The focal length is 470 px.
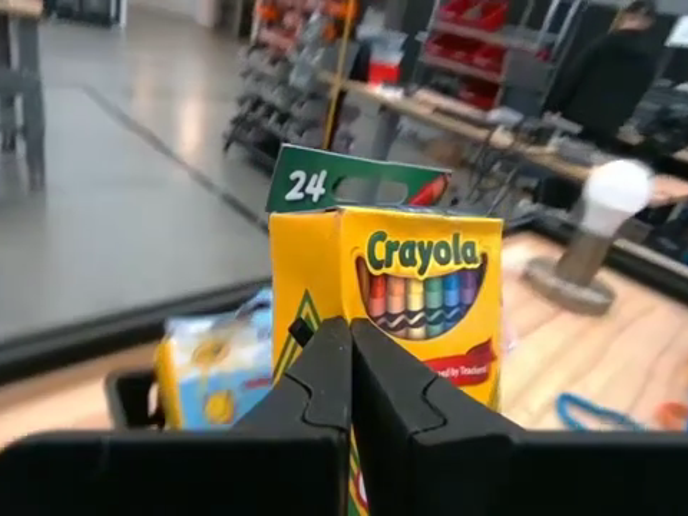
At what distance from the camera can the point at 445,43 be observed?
15.911 ft

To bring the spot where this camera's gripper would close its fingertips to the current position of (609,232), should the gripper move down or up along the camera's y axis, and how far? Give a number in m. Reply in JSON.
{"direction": "up", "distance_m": 0.046}

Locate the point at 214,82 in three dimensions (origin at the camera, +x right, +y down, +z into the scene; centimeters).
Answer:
(-156.1, -210.3, 545.3)

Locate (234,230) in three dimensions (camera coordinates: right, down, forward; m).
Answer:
(-0.577, -0.145, 2.391)

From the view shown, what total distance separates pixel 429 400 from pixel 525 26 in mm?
5159

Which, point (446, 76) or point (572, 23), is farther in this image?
point (446, 76)

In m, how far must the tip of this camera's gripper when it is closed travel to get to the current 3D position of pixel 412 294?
0.022

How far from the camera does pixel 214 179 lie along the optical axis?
2.948 meters

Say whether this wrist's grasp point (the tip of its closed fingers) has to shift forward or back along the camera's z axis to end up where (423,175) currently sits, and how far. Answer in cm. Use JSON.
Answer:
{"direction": "forward", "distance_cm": 4.9}

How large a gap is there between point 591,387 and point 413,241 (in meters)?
0.339

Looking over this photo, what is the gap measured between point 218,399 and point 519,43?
492.1cm

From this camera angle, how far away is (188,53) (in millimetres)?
5478

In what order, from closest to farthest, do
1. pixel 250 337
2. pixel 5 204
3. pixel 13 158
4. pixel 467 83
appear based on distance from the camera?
pixel 250 337 → pixel 5 204 → pixel 13 158 → pixel 467 83

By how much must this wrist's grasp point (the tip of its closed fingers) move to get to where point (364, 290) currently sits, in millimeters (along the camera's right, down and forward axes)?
(4, -12, 2)

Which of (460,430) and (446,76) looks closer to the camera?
(460,430)

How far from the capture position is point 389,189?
155mm

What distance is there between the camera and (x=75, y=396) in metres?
0.242

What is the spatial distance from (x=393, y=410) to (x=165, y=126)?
13.294ft

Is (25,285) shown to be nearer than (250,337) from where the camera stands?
No

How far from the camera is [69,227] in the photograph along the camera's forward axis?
1997mm

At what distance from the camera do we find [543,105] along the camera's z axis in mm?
3213

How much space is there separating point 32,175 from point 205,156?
4.201 ft

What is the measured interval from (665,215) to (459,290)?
83.34 inches

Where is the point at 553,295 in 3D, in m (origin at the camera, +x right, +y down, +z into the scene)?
(0.224, 0.041, 0.517)

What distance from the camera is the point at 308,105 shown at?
9.441 feet

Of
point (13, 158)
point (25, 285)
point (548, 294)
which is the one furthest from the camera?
point (13, 158)

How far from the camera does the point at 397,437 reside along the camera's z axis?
66 mm
